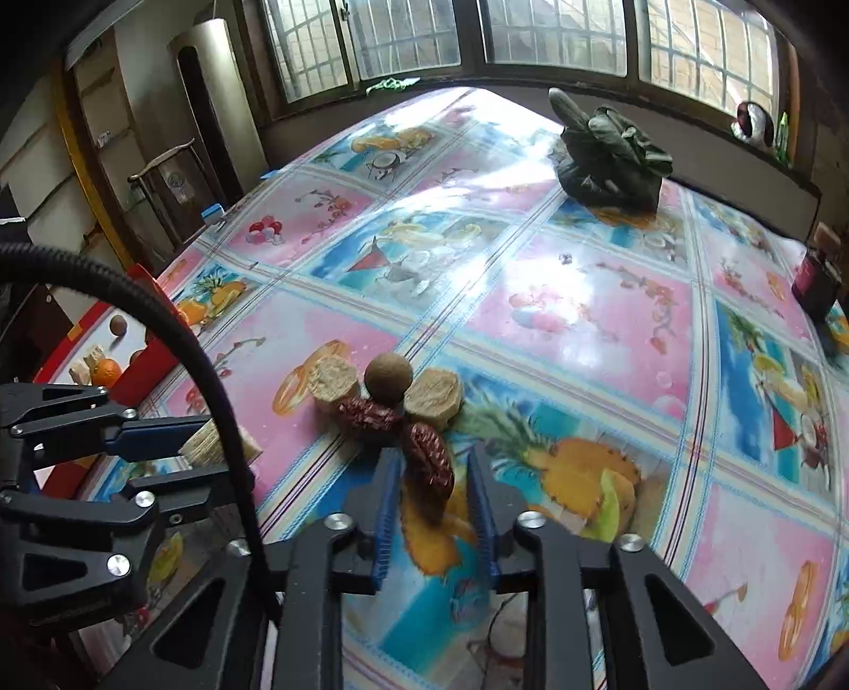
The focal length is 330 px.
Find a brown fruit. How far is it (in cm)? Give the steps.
Position in the image: (387, 377)
Opposite edges: (375, 400), (399, 355)
Span in the image = sqrt((399 - 375)**2 + (400 - 355)**2) = 51 px
True span ~ 2.2 cm
Distance from the camera = focal length * true span / span in the image = 330 * 2.2 / 51 = 14.2 cm
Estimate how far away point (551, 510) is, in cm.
11.2
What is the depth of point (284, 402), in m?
0.16
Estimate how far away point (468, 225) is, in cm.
24.5
